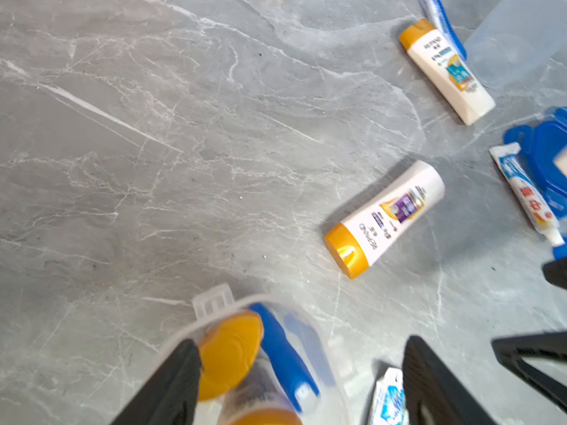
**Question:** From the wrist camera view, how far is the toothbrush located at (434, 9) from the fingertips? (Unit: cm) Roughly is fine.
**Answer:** 40

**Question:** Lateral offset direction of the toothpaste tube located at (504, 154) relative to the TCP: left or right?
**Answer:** right

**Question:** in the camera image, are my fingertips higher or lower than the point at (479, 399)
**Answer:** higher

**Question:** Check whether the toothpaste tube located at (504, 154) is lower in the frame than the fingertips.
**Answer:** no

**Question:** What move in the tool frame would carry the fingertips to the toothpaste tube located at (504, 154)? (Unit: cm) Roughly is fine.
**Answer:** right by 21, down by 5 and forward by 25

